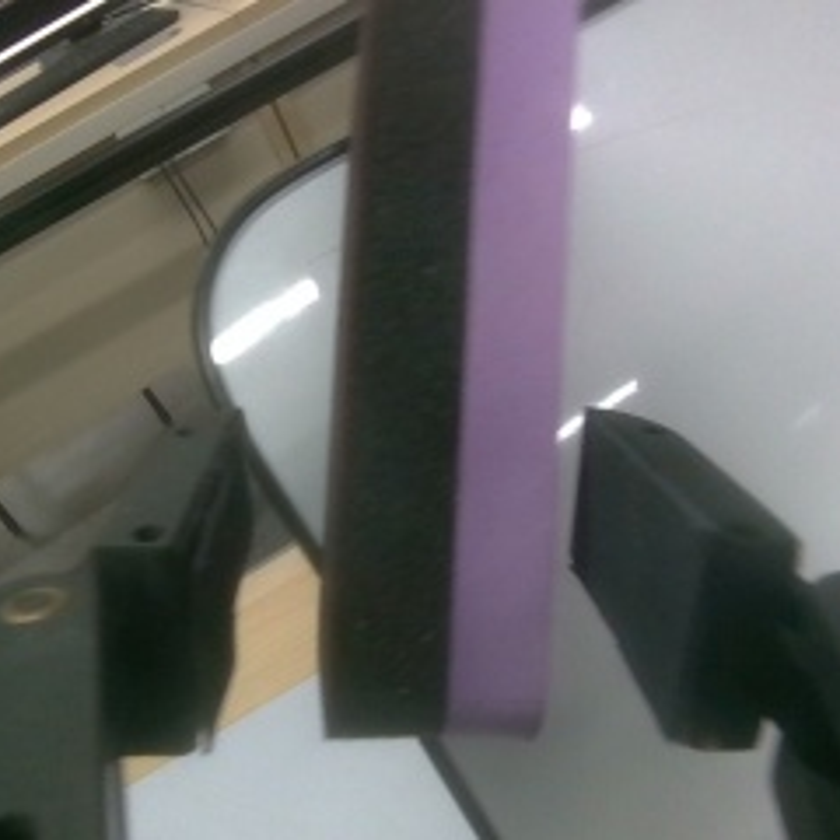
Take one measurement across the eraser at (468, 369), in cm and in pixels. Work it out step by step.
Real span ~ 3.1 cm
Opposite edges: (336, 365), (560, 372)
Apparent span = sqrt((560 - 336)**2 + (372 - 365)**2) = 224 px
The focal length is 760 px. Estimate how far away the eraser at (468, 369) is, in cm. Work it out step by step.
Depth = focal length * real span / apparent span = 760 * 3.1 / 224 = 10.5 cm
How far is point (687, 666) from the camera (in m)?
0.077
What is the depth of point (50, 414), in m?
1.432
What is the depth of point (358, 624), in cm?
10.7
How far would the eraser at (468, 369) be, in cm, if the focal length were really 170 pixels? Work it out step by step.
Depth = focal length * real span / apparent span = 170 * 3.1 / 224 = 2.4 cm
